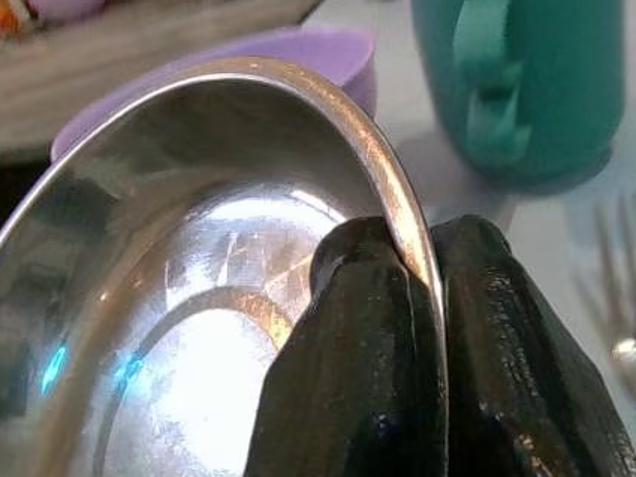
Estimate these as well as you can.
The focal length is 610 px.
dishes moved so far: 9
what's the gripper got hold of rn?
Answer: the rim of a metal bowl
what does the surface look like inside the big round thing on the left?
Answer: It's smooth and shiny, with bright reflections and a curved ring near the bottom.
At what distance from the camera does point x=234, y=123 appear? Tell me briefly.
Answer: About 14.0 cm from the camera.
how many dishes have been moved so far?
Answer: 9 dishes have been moved so far.
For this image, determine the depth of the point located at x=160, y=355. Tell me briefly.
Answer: I'd estimate 16.5 cm.
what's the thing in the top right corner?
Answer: a green mug
